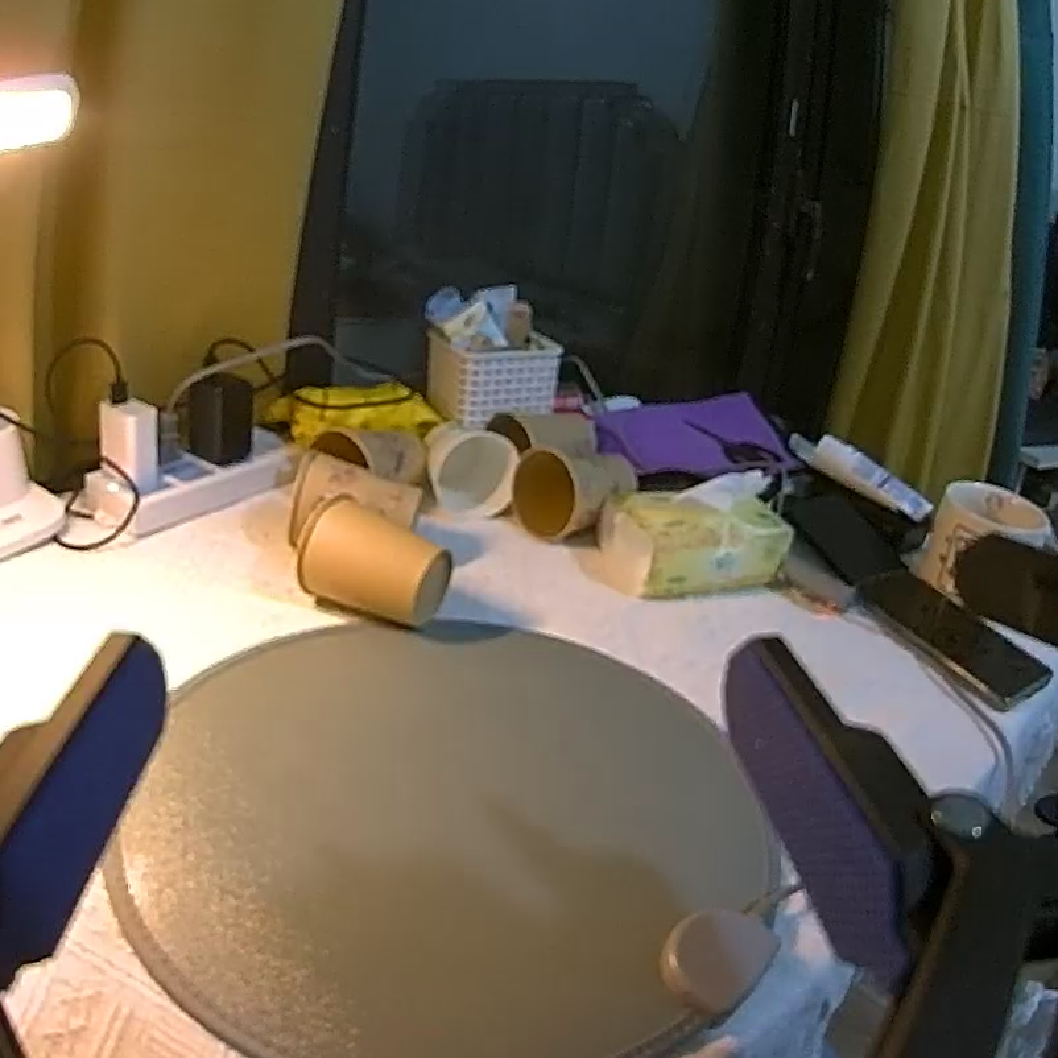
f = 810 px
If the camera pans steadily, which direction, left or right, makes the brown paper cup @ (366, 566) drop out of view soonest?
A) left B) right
B)
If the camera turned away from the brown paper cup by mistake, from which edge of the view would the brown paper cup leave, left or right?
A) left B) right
A)
